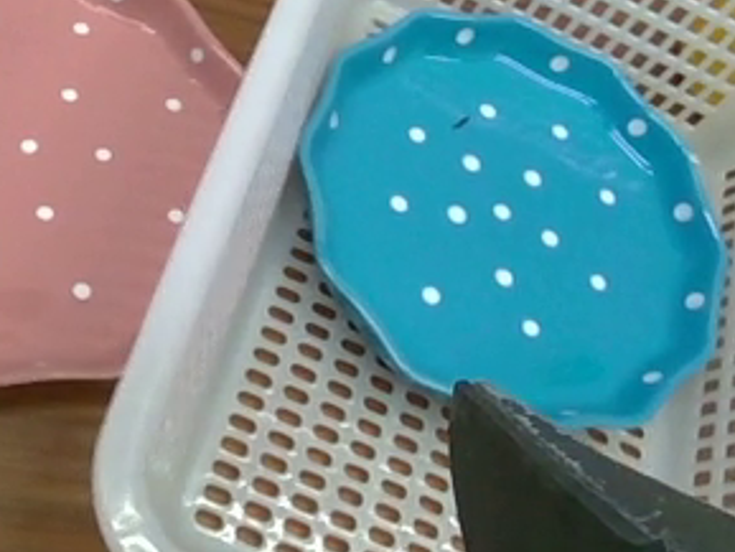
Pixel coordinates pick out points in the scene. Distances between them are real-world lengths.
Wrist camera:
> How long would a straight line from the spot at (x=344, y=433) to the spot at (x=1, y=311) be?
Straight line: 5.4 inches.
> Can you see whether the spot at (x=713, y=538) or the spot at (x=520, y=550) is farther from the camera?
The spot at (x=520, y=550) is the farther one.
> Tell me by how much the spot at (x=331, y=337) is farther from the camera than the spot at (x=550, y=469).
That's about 11.2 inches.
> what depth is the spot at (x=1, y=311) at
Its depth is about 13.5 inches.
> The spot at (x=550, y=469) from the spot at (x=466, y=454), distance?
~1.3 inches
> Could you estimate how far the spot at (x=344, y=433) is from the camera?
The depth is 15.0 inches.
